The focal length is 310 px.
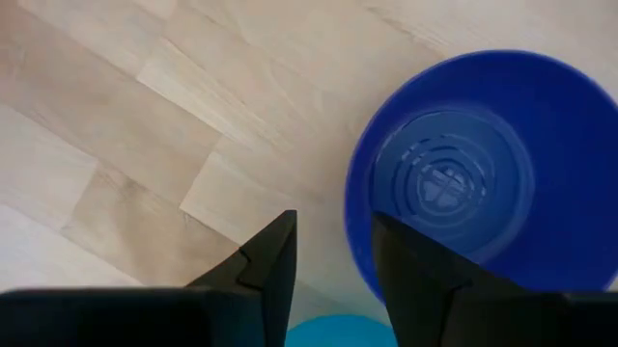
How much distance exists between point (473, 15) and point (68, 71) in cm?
20.8

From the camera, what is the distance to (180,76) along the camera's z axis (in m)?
0.159

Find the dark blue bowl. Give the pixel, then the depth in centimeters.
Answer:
(474, 173), 16.0 centimeters

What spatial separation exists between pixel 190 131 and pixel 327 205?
8.1 cm

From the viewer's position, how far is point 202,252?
0.170 meters

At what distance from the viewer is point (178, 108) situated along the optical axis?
0.161 meters

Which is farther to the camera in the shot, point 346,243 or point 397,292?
point 346,243

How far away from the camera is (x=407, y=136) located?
6.20 inches

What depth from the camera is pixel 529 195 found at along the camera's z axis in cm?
15.7

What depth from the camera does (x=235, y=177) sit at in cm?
16.5

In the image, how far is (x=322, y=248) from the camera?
170 mm

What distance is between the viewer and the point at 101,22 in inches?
6.14

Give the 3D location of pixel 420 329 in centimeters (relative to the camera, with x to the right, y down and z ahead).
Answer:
(2.6, 3.5, 7.0)

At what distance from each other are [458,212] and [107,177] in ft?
0.607

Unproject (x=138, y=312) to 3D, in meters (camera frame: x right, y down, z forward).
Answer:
(-0.018, 0.015, 0.034)

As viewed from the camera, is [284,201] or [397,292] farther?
[284,201]

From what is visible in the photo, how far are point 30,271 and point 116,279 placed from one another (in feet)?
0.152
